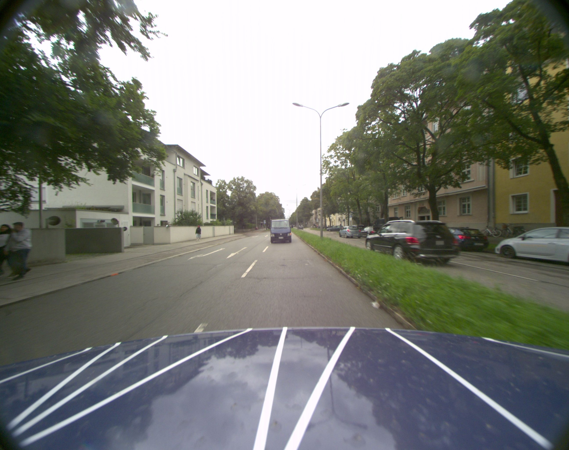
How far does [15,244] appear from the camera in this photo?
597cm

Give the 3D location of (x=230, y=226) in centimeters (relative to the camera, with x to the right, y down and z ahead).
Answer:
(-1043, -12, 3801)

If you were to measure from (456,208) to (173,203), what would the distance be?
110 ft

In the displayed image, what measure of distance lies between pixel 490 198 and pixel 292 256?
70.6ft

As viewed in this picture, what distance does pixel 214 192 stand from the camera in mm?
39551

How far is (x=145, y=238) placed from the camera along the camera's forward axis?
17.8m

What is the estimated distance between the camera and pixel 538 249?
316 inches

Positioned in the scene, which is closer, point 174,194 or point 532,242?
point 532,242

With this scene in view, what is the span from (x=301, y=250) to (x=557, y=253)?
10612 millimetres

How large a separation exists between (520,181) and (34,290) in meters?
29.5

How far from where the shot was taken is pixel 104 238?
40.5ft

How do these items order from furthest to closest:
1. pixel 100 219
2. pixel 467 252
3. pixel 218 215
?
1. pixel 218 215
2. pixel 100 219
3. pixel 467 252

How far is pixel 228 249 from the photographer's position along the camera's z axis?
14.8m

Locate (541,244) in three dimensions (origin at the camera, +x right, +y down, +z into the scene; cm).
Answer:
(1019, 70, 795)

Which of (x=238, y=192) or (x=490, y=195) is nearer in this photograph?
(x=490, y=195)

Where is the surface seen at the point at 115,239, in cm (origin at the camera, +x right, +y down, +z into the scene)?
(-1052, 74, 1235)

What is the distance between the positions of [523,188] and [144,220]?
115 feet

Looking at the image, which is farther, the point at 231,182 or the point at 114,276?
the point at 231,182

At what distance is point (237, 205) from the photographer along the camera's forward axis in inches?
1929

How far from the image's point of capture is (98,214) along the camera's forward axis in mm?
14678

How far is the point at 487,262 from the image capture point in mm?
5530

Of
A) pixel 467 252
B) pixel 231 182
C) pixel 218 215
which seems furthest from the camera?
pixel 231 182

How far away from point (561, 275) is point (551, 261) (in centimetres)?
140
